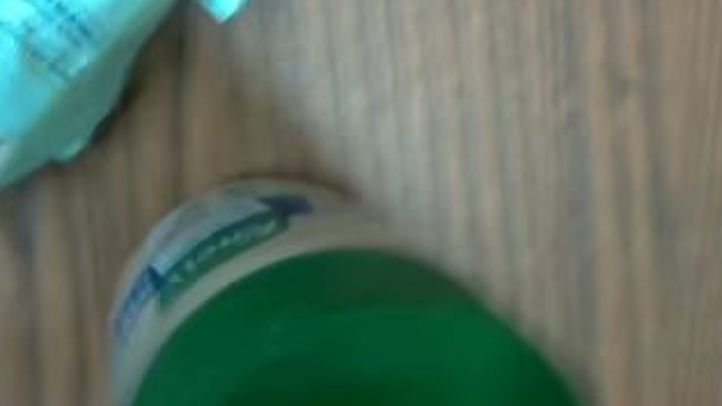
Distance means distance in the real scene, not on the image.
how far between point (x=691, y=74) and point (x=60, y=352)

16.7 cm

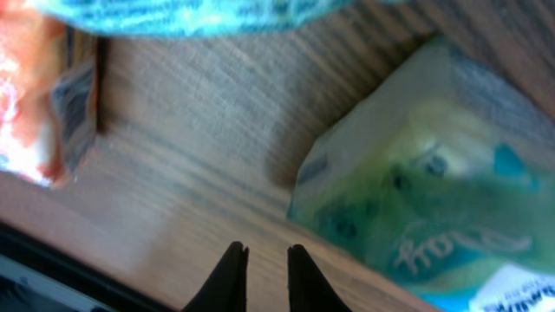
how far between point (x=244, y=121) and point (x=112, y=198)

9.7 cm

